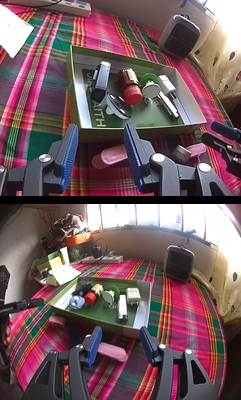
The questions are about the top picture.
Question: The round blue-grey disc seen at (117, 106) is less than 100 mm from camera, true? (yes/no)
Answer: no

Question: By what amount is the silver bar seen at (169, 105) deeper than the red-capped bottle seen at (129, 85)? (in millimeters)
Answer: 44 mm

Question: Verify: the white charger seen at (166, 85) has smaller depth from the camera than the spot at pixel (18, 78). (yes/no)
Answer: no

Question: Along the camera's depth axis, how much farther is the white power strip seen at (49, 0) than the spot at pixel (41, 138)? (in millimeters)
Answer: 188 mm

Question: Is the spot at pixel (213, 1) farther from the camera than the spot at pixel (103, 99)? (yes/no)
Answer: yes

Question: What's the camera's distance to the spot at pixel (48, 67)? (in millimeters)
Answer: 226 mm

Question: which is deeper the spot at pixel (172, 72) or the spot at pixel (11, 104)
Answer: the spot at pixel (172, 72)

